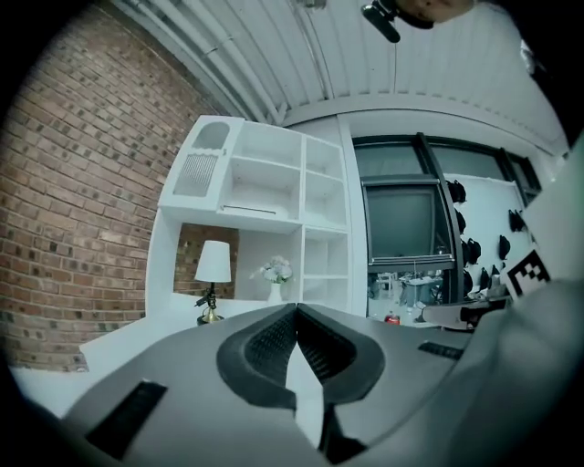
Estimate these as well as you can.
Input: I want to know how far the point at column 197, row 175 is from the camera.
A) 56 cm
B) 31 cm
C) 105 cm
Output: A) 56 cm
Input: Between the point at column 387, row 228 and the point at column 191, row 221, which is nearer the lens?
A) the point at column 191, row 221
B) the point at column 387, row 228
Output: A) the point at column 191, row 221
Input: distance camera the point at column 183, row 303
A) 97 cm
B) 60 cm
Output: B) 60 cm
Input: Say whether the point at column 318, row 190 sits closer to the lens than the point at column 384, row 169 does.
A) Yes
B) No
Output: A) Yes
